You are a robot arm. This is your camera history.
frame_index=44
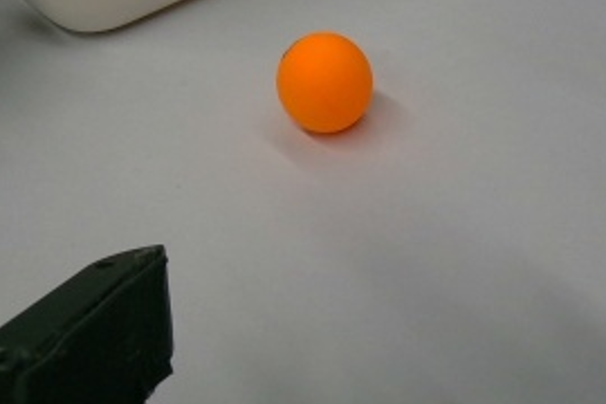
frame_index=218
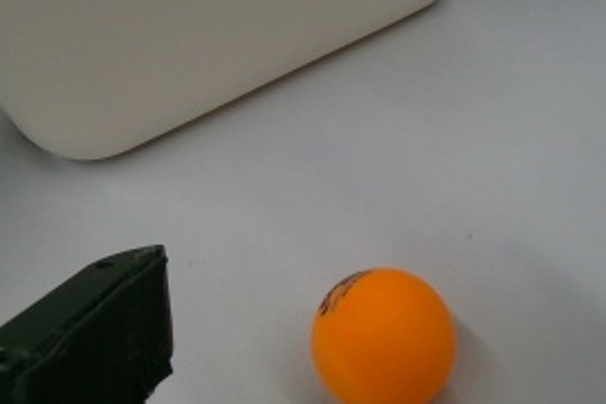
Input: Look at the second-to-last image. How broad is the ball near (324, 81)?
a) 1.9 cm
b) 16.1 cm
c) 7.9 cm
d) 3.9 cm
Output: d
